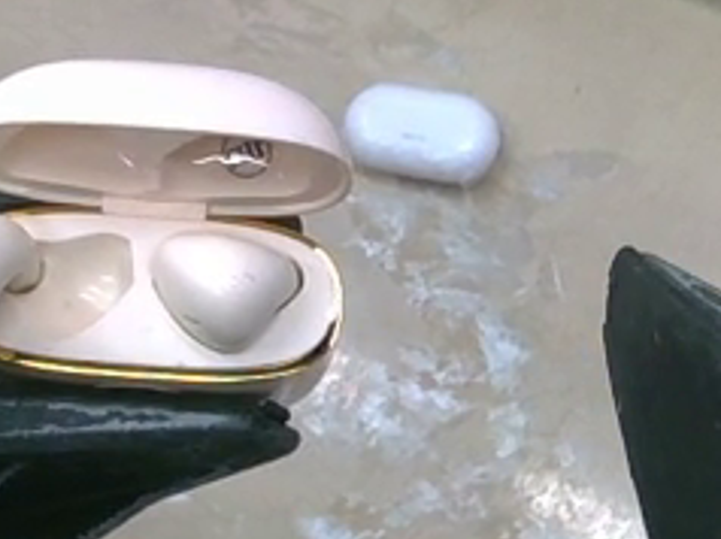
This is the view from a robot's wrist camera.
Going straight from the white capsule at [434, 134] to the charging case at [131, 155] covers 358 millimetres.
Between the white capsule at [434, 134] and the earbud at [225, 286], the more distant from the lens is the white capsule.
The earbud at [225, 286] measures 17 millimetres across.
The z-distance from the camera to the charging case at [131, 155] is 157 millimetres.
